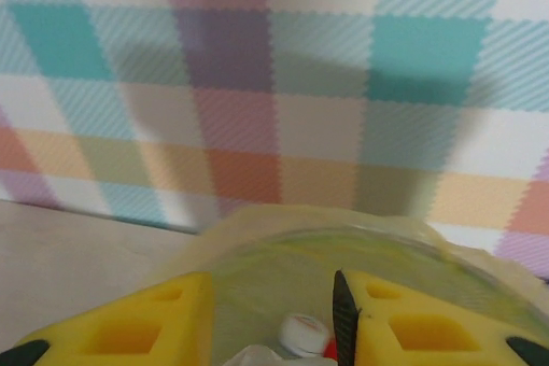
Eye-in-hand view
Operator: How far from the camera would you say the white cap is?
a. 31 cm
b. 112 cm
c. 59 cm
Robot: a.
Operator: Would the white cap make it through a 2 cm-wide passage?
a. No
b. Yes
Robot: a.
